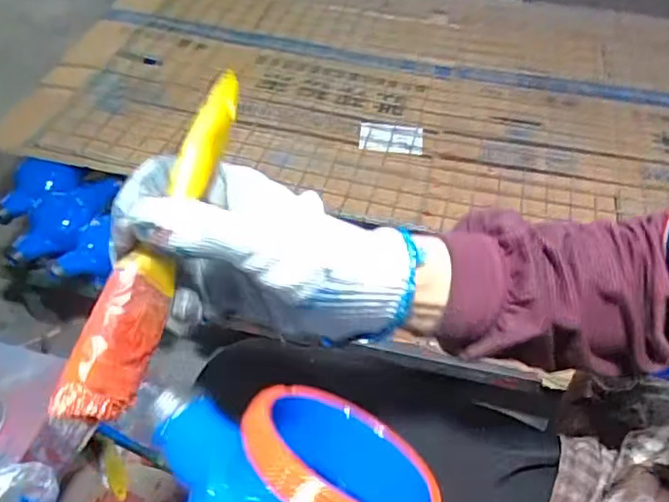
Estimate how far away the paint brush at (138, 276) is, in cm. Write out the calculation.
Opposite edges: (240, 90), (50, 466)
Physical size across the line of sight ≈ 18.3 cm
Apparent size = √((240 − 50)² + (466 − 90)²) = 421 px
Focal length ≈ 610 px
Distance = focal length × physical size ÷ apparent size = 610 × 18.3 ÷ 421 = 26.5 cm
